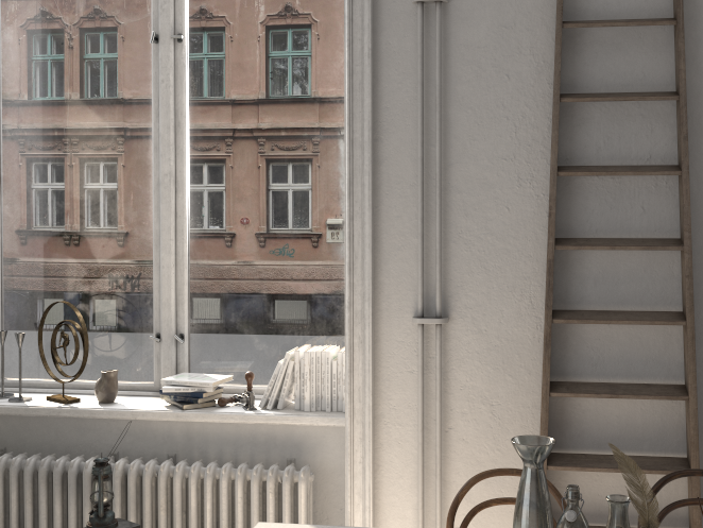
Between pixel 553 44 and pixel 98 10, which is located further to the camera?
pixel 98 10

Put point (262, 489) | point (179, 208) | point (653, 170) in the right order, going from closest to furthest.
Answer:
point (653, 170) < point (262, 489) < point (179, 208)

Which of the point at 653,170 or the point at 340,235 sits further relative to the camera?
the point at 340,235

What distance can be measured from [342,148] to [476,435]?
52.8 inches

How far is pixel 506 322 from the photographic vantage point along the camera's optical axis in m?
3.38

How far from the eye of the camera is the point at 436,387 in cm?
341

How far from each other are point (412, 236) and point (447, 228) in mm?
132

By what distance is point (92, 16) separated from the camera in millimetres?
4197

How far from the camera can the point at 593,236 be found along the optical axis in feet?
10.8

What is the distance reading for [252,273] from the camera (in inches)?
162

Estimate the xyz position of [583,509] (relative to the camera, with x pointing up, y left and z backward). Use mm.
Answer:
(-878, -831, -3363)

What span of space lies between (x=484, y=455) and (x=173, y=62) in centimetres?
211

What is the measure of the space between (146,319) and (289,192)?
2.81ft

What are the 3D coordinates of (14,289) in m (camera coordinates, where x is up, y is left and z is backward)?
(-0.11, 1.51, -4.35)

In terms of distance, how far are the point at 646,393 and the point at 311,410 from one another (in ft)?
4.39

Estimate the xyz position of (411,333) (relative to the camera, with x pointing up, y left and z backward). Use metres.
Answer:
(-0.25, -0.22, -3.46)

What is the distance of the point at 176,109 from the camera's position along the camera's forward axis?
162 inches

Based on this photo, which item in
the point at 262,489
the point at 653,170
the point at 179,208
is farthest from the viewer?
the point at 179,208

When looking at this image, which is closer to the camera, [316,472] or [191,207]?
[316,472]

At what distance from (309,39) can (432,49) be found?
795mm

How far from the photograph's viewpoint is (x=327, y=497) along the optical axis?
385 cm

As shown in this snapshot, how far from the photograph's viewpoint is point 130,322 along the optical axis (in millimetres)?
4241

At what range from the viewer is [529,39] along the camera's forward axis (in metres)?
3.31
